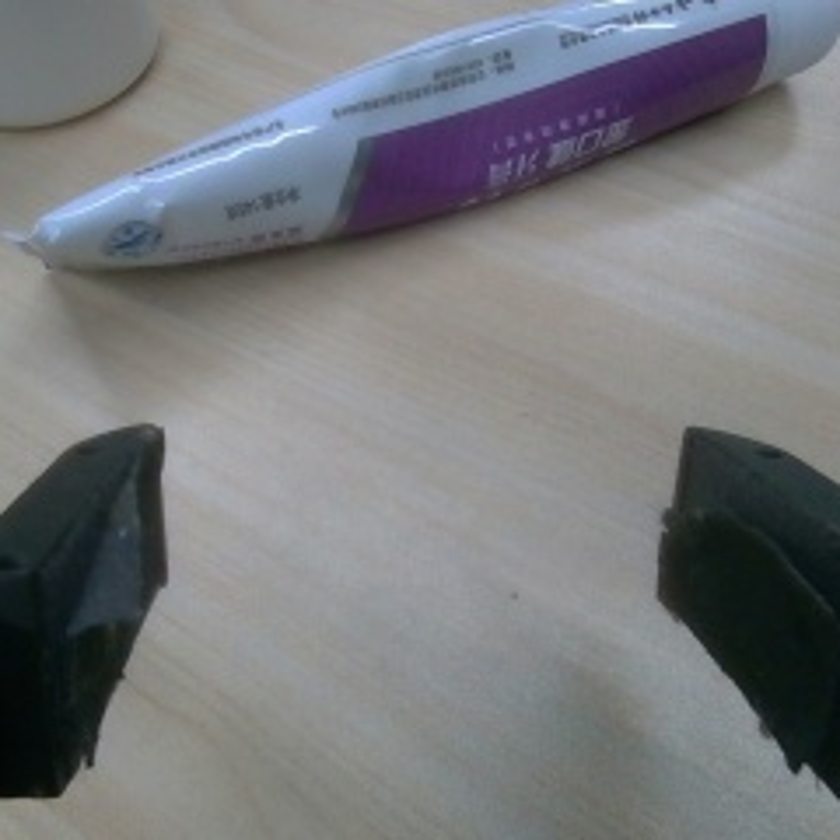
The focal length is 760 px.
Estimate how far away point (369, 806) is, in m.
0.118
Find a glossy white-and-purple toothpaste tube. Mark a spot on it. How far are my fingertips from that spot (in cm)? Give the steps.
Where the fingertips would meet: pixel (405, 464), depth ≈ 11.2 cm
Glossy white-and-purple toothpaste tube: pixel (446, 141), depth ≈ 16.7 cm
Forward = object depth − fingertip depth = 16.7 − 11.2 = 5.5 cm
Right of the fingertips ≈ 1.3 cm
Down from the fingertips ≈ -6.7 cm
Distance = √(forward² + right² + down²) = √(5.5² + 1.3² + (-6.7)²) = 8.8 cm
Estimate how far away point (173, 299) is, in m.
0.178
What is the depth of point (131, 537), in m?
0.087
